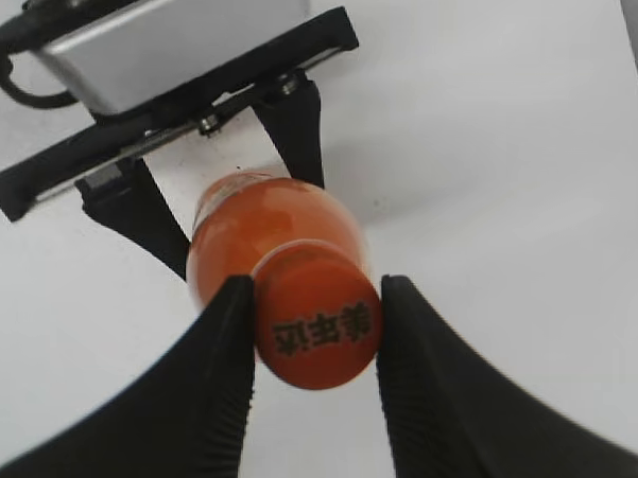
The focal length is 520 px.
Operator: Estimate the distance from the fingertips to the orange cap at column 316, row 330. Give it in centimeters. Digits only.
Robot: 0.8
